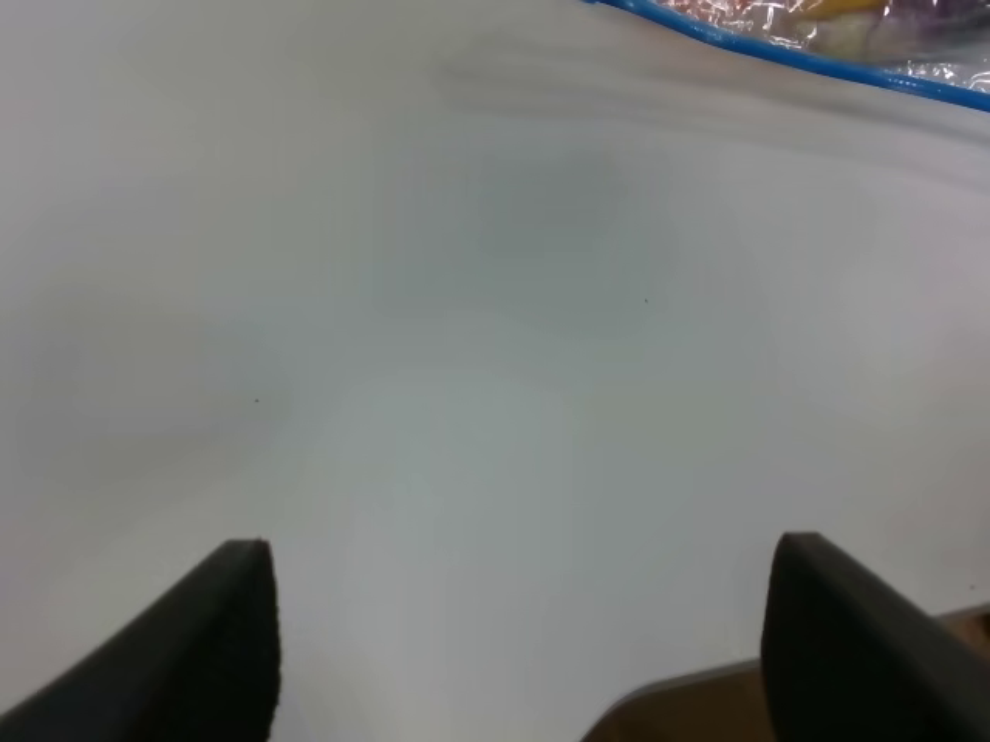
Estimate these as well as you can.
Say the move that gets the fingers lined up with the blue strip. Reply in plain English.
121 mm to the right and 44 mm up to line up with the blue strip.
How far must the jaws travel forward to reach the level of the blue strip? Reply in plain English.
Roughly 428 mm.
